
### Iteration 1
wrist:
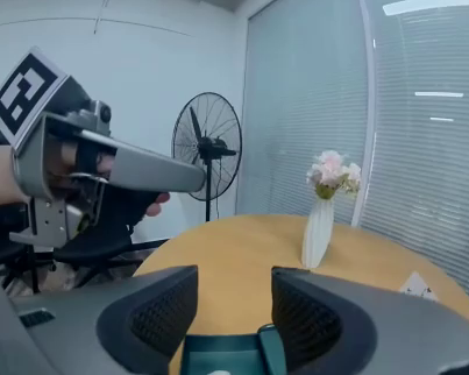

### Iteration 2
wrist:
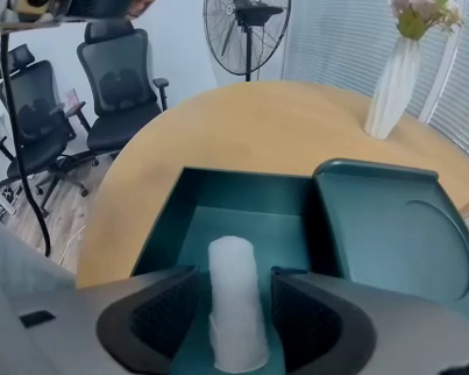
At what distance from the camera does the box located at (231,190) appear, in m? Roughly 0.16 m.
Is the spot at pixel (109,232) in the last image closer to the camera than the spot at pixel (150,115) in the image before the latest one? Yep.
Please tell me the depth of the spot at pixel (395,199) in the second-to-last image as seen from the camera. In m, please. Roughly 0.61 m.
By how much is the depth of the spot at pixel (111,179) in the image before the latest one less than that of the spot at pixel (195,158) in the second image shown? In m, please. 0.14 m.
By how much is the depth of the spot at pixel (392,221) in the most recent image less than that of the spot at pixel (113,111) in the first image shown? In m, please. 1.13 m.
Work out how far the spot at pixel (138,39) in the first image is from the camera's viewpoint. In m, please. Roughly 1.14 m.
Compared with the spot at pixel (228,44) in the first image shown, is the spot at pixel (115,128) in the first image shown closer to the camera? Yep.
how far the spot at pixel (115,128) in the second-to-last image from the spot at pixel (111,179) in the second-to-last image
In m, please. Roughly 1.56 m.
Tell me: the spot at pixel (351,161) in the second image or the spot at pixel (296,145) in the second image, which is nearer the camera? The spot at pixel (351,161) in the second image.
